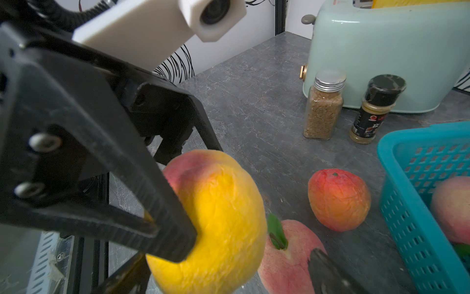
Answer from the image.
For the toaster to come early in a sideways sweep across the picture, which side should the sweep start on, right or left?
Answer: Right
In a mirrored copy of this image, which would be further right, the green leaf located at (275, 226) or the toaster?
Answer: The green leaf
